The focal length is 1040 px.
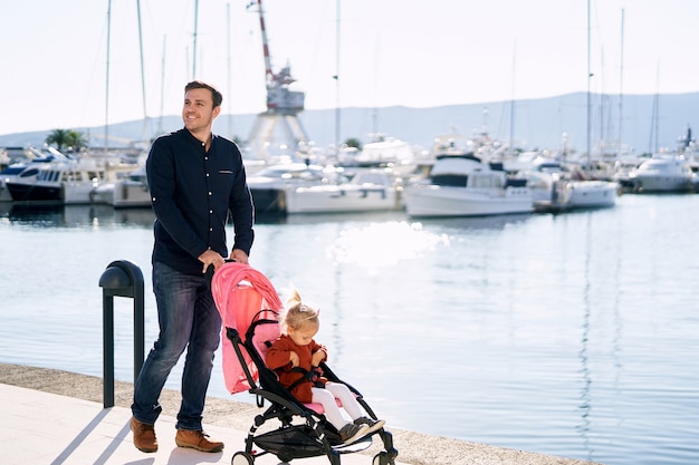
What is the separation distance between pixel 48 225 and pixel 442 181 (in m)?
20.2

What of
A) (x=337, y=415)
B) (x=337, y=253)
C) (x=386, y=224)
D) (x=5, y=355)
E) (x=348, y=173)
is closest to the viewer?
(x=337, y=415)

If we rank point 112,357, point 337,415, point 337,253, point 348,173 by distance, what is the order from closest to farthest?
1. point 337,415
2. point 112,357
3. point 337,253
4. point 348,173

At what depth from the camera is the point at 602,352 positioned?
13.3 meters

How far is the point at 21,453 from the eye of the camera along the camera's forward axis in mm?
5023

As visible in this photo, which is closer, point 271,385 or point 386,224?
point 271,385

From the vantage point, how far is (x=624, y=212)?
58625 millimetres

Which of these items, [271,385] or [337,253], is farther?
[337,253]

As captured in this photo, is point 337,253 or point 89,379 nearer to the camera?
point 89,379

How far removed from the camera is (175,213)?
16.4ft

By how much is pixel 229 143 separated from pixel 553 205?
5461 centimetres

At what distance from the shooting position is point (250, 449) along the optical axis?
15.4 ft

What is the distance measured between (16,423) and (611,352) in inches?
369

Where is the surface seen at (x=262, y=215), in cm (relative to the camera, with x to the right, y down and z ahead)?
(-428, -83, 5156)

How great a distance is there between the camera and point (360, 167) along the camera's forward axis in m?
77.6

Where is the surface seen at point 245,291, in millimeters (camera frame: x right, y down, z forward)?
(-487, 276, 4871)

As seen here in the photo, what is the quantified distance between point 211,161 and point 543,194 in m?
55.7

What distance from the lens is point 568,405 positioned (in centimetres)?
978

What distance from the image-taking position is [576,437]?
27.9ft

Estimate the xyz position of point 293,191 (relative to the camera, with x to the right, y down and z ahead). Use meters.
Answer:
(-2.85, -2.09, 52.69)

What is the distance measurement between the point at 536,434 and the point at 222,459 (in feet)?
13.8

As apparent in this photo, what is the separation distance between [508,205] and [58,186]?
83.8ft

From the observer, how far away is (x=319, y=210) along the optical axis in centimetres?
5325
